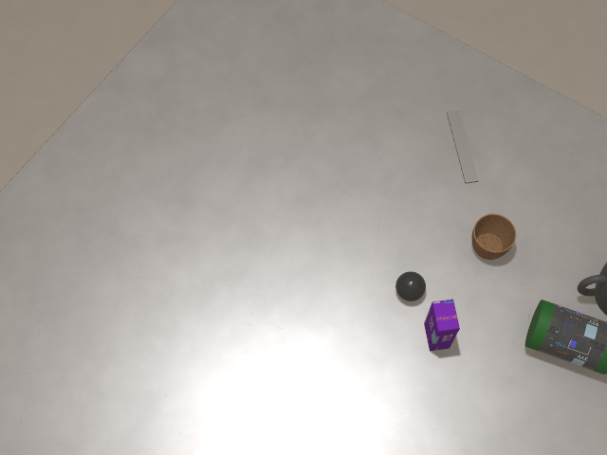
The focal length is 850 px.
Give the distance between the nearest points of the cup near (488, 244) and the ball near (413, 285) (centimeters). ~8cm.
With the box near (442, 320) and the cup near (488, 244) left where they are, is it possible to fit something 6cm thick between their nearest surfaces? Yes.
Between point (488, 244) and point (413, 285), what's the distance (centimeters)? ~14cm.
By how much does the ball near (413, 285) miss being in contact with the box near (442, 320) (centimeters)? ~3cm.
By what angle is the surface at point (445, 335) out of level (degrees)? ~90°.
